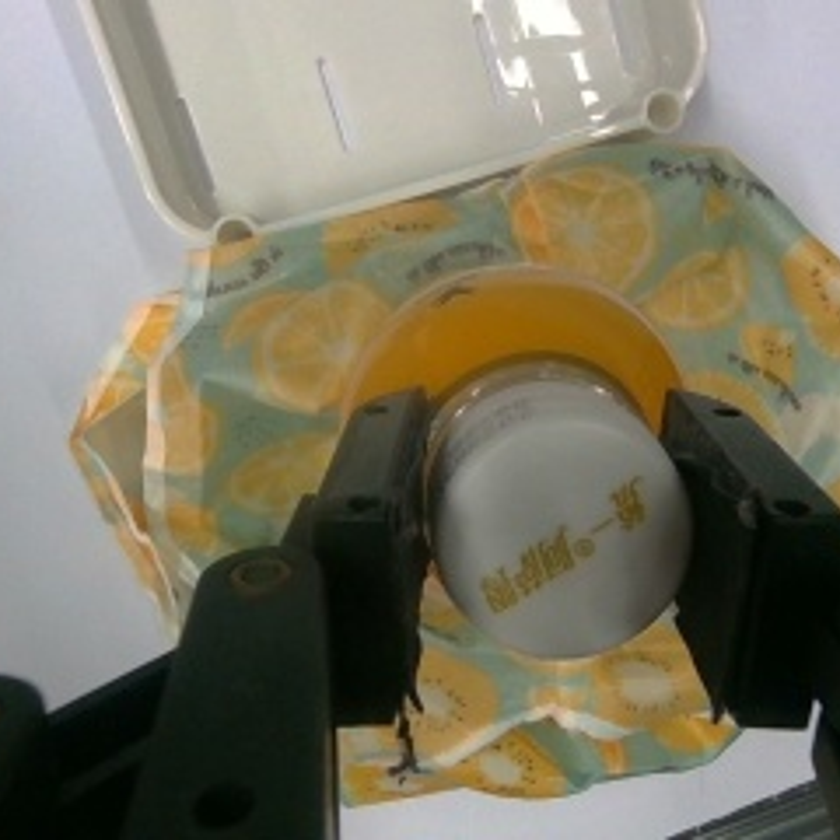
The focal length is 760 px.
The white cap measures 3.0 centimetres across.
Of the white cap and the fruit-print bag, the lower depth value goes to the white cap.
